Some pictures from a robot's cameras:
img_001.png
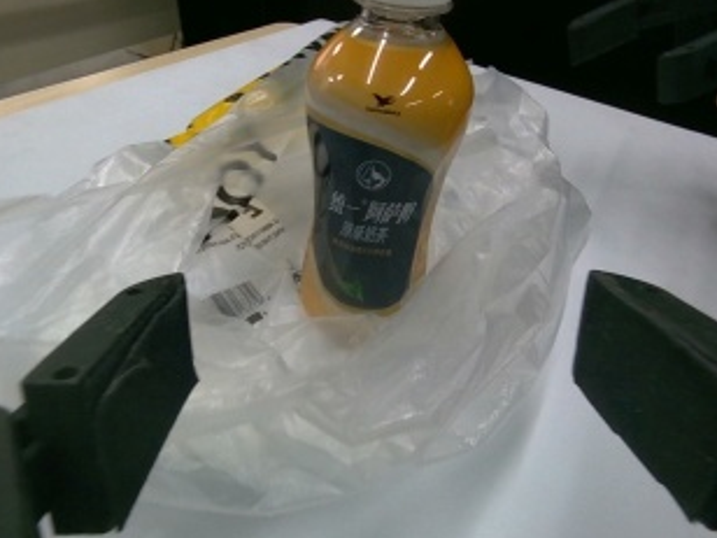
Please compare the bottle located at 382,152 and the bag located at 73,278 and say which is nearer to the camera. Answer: the bottle
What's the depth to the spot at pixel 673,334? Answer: 7.5 centimetres
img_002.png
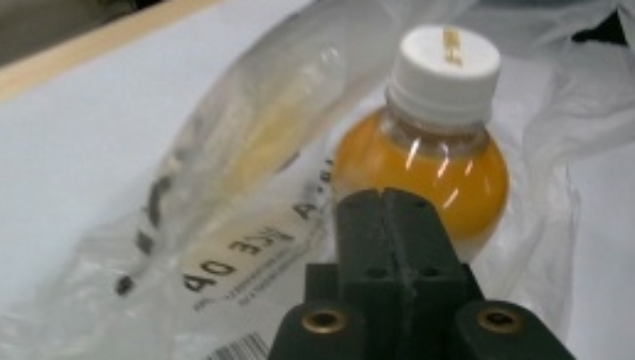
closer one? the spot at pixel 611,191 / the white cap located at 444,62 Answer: the white cap located at 444,62
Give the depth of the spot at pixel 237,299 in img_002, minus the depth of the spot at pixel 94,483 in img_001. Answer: 20.5 centimetres
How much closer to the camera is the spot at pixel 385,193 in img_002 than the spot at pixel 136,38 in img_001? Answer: 149.1 centimetres
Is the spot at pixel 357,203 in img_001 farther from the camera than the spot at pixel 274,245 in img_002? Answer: no
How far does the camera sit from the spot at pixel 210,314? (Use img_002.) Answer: 26.4 centimetres
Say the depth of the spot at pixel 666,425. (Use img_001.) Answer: 7.7 centimetres
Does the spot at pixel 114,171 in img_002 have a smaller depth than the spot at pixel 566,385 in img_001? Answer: no
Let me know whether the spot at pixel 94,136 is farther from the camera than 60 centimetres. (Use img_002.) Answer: no
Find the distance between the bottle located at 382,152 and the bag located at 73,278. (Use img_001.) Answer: 18.2 centimetres
